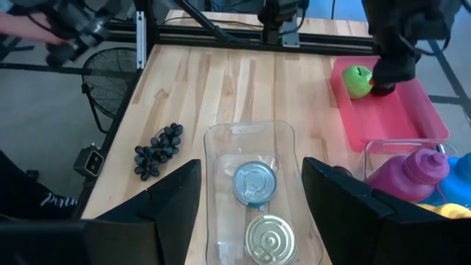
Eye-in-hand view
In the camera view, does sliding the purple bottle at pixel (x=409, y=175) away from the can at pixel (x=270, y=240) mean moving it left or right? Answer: Right.
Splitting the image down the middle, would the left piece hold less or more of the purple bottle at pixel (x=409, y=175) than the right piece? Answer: Less.
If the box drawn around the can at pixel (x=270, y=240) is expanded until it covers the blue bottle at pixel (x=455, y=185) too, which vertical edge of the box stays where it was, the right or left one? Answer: Left.
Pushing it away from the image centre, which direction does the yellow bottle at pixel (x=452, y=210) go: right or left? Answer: Right.
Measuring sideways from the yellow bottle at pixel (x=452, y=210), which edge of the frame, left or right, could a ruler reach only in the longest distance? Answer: Left.
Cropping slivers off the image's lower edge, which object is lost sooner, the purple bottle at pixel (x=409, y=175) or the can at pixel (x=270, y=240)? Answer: The can.
